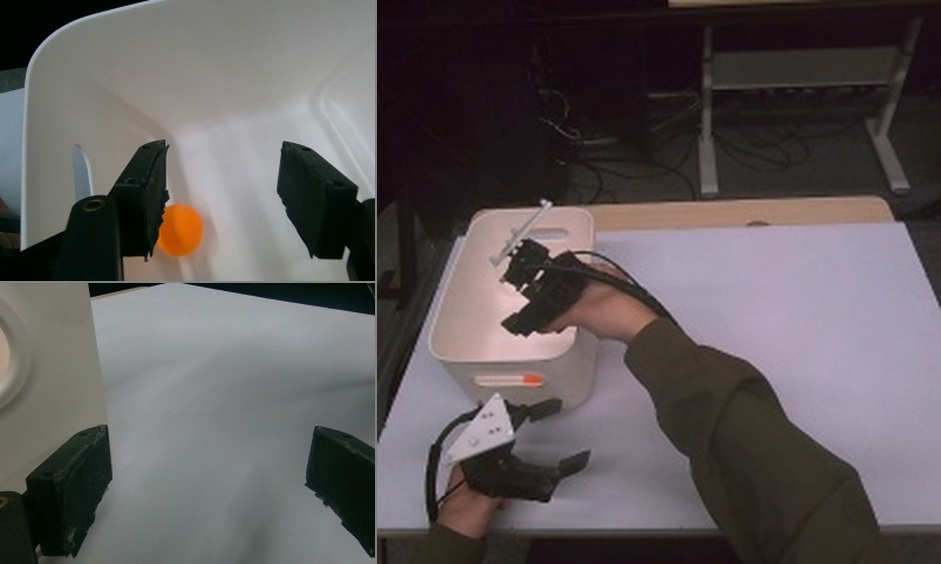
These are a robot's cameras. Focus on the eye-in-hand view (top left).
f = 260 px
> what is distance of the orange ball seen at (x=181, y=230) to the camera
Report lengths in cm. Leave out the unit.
21.0
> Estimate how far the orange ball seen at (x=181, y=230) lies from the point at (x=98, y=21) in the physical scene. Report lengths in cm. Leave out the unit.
16.1
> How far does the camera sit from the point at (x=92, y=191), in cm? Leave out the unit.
15.8
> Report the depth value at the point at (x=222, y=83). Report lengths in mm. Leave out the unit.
218
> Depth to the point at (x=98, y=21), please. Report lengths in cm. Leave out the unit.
13.8
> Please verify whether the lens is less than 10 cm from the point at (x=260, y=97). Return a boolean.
false
